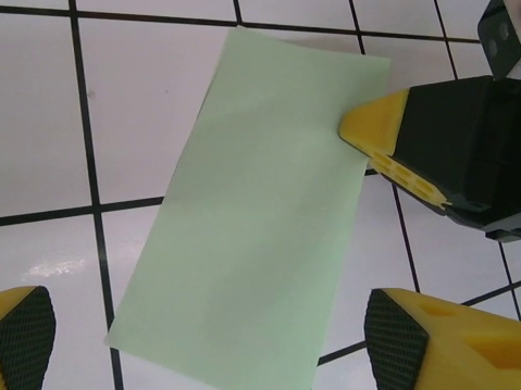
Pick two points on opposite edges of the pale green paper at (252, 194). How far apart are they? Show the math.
Actual size ≈ 20.1 cm
Endpoints: (205, 381), (291, 45)
Size in pixels = √((291 - 205)² + (381 - 45)²) = 347 px
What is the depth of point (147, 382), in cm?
19.6
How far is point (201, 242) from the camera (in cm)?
22.2
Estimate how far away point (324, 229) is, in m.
0.258
